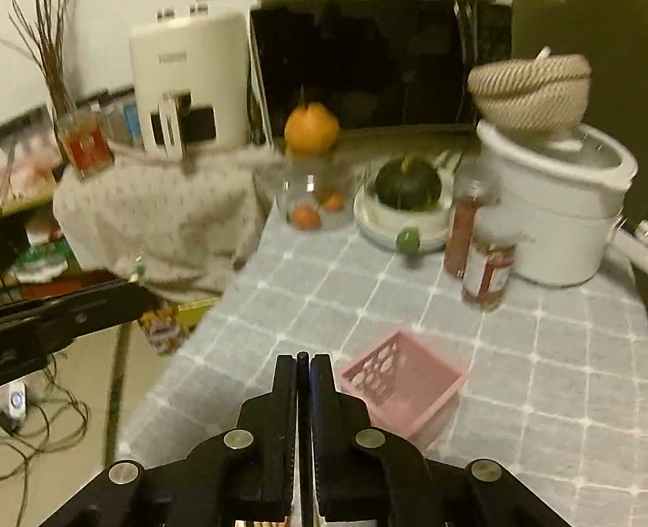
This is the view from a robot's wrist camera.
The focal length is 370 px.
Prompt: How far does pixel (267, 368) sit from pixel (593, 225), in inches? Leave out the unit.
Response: 16.5

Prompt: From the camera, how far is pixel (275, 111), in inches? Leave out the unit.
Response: 22.6

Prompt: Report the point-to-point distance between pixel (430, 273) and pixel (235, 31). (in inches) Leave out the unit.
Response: 21.4

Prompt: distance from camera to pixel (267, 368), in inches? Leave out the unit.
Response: 15.5

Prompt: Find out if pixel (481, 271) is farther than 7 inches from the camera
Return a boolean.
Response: True

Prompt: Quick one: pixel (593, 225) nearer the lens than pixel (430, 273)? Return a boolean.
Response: True

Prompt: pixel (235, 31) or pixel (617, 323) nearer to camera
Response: pixel (617, 323)

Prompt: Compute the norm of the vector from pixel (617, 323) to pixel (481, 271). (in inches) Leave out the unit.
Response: 8.6

